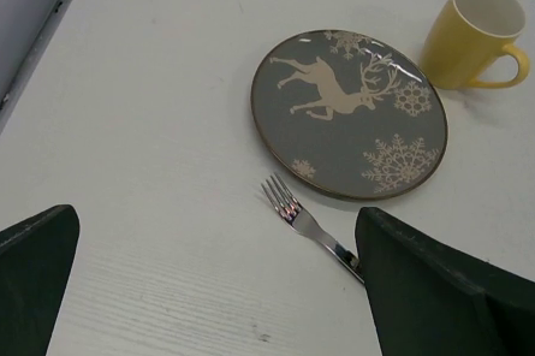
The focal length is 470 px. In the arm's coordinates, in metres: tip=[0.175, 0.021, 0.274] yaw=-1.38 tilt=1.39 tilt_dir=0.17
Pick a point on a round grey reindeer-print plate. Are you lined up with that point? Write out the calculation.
Round grey reindeer-print plate: pixel (348, 112)
Where the gripper would land if lowered vertically: (188, 340)
Offset right in the picture: about 0.159 m
Offset up in the picture: about 0.234 m
Picture right, in the arm's axes = (cos(yaw), sin(yaw)) = (cos(-1.38), sin(-1.38)) = (0.190, -0.982)
Picture up, in the arm's axes = (-sin(yaw), cos(yaw)) = (0.982, 0.190)
Move = offset right * picture right + offset up * picture up = 0.159 * (0.190, -0.982) + 0.234 * (0.982, 0.190) = (0.260, -0.112) m
Target = tip + move = (0.175, 0.021) + (0.260, -0.112) = (0.435, -0.091) m
Distance to move = sqrt(0.260^2 + (-0.112)^2) = 0.283 m
Lined up (within 0.02 m)? 0.283 >= 0.02, so no
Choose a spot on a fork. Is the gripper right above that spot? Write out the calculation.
Fork: pixel (291, 211)
Where the gripper would land if lowered vertically: (188, 340)
Offset right in the picture: about 0.091 m
Offset up in the picture: about 0.118 m
Picture right, in the arm's axes = (cos(yaw), sin(yaw)) = (cos(-1.38), sin(-1.38)) = (0.190, -0.982)
Picture up, in the arm's axes = (-sin(yaw), cos(yaw)) = (0.982, 0.190)
Move = offset right * picture right + offset up * picture up = 0.091 * (0.190, -0.982) + 0.118 * (0.982, 0.190) = (0.133, -0.067) m
Target = tip + move = (0.175, 0.021) + (0.133, -0.067) = (0.308, -0.046) m
Distance to move = sqrt(0.133^2 + (-0.067)^2) = 0.149 m
Lined up (within 0.02 m)? 0.149 >= 0.02, so no
